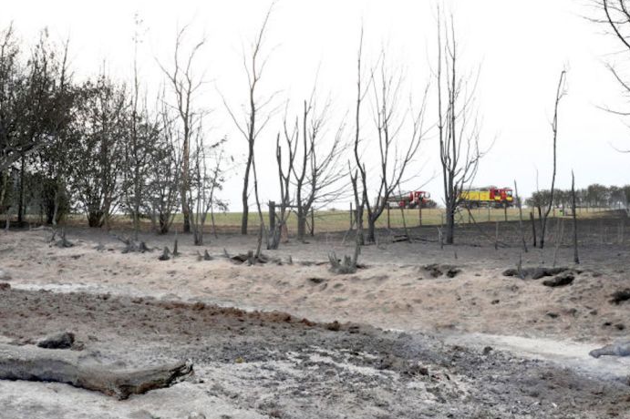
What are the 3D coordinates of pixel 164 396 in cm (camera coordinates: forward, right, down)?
(618, -127, 158)

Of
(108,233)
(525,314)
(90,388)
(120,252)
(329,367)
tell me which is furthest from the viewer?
(108,233)

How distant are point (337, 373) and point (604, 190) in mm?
32835

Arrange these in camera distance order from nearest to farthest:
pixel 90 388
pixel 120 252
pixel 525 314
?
pixel 90 388 → pixel 525 314 → pixel 120 252

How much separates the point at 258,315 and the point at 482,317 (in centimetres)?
347

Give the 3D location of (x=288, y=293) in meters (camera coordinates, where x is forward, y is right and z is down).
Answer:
(13.89, -0.50, 1.59)

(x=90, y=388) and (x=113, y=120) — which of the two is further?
(x=113, y=120)

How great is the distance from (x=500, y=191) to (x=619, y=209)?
10961 millimetres

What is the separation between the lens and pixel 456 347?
9651mm

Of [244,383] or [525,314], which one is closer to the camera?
[244,383]

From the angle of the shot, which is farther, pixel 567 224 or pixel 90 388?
pixel 567 224

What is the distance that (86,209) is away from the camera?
30.1 meters

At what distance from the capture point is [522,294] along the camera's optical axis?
472 inches

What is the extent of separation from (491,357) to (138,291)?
7676mm

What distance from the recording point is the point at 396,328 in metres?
11.2

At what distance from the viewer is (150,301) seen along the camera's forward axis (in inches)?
485

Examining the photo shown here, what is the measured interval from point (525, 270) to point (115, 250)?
10771 mm

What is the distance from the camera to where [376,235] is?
86.3 feet

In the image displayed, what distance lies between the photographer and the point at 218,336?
30.1 feet

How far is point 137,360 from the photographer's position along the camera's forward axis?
24.8ft

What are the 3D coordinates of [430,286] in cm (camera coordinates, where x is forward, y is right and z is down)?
(1293, 200, 134)

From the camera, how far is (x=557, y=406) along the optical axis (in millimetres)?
7166

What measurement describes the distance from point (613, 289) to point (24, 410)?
29.2ft
